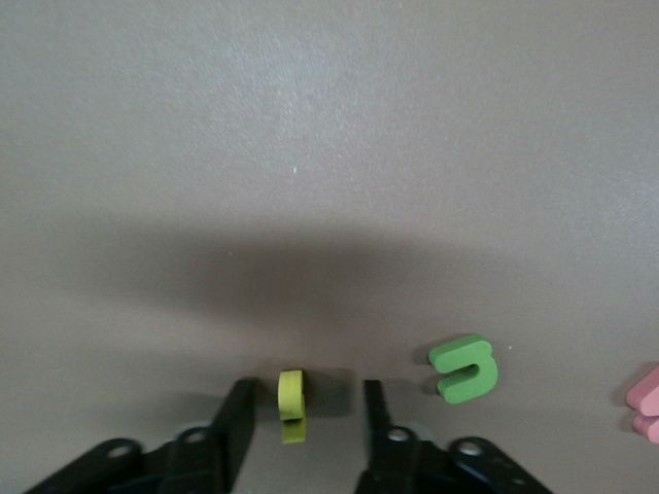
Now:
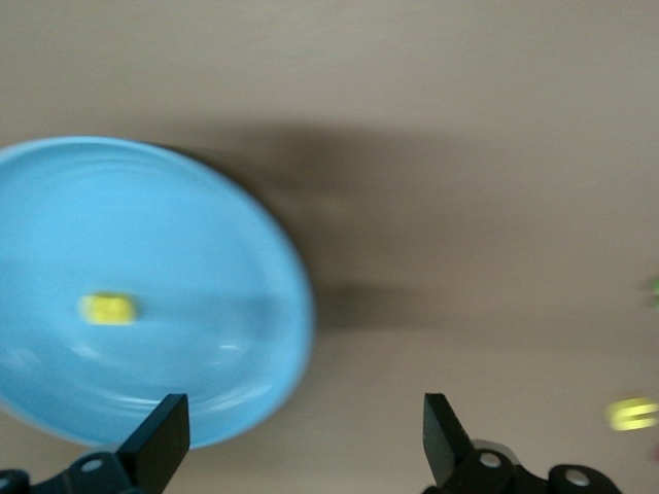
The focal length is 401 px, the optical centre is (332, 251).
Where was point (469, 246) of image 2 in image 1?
[104, 249]
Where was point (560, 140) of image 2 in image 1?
[242, 92]
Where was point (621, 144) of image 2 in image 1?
[340, 114]
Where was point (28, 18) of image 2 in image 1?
out of view
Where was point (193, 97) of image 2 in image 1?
out of view
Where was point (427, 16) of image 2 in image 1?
out of view
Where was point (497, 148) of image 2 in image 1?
[139, 89]
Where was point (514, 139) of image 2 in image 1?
[165, 78]
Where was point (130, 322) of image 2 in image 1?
out of view
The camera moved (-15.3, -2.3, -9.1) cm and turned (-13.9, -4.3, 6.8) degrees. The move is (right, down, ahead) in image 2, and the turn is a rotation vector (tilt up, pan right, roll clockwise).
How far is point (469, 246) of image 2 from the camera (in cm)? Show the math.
In image 1: (104, 249)
Lens distortion: small
With the camera's turn undone = (104, 249) rotated by (13.9, 4.3, -6.8) degrees = (133, 177)
Disparity in x = 133 − 469 = -336 px
Pixels from centre = 133 − 332 = -199 px
Depth = (focal length × move right − pixels from centre × move ahead) / disparity = (401 × (-15.3) − (-199) × (-9.1)) / (-336) = (-6135.3 − 1810.9) / (-336) = -7946.2 / (-336) = 23.6 cm
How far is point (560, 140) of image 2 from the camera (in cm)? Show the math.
In image 1: (242, 92)
Lens distortion: small
With the camera's turn undone = (242, 92) rotated by (13.9, 4.3, -6.8) degrees = (237, -19)
Disparity in x = 237 − 560 = -323 px
Pixels from centre = 237 − 332 = -95 px
Depth = (focal length × move right − pixels from centre × move ahead) / disparity = (401 × (-15.3) − (-95) × (-9.1)) / (-323) = (-6135.3 − 864.5) / (-323) = -6999.8 / (-323) = 21.7 cm
